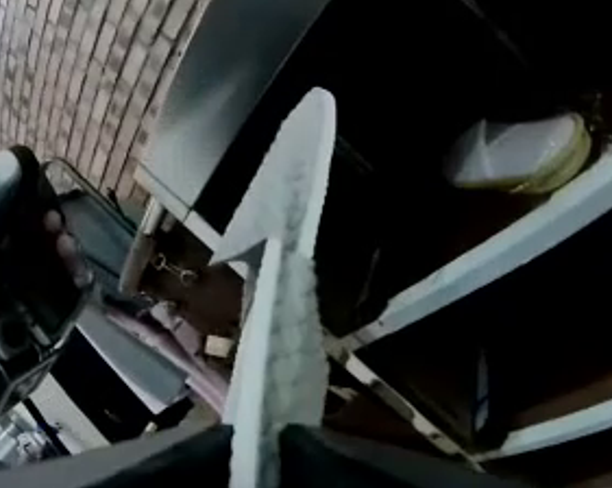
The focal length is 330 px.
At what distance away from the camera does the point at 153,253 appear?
40.6 cm

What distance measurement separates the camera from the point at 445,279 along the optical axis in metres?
0.313

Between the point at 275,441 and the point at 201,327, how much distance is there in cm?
46.5

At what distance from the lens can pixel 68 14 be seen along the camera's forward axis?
2.307 feet

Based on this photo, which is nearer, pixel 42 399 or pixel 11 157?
pixel 11 157

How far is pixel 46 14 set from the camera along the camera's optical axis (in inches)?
28.14

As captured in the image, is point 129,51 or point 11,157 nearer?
point 11,157

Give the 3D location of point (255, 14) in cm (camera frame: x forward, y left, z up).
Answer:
(20.9, 3.1, 16.5)

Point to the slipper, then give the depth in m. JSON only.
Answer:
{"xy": [288, 251], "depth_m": 0.114}

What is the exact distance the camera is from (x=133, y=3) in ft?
2.168

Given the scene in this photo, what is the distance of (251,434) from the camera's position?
0.305ft

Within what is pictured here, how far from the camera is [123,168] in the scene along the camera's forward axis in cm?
93.4

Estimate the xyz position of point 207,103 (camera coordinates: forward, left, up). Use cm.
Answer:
(25.9, 8.0, 12.0)

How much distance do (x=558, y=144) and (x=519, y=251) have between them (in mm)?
97

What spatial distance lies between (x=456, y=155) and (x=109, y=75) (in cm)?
89.7

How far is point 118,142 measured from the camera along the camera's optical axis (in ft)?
2.918

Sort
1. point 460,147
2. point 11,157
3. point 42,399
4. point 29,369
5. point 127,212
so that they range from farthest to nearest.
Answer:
point 42,399, point 127,212, point 460,147, point 29,369, point 11,157

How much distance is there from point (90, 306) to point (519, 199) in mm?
726
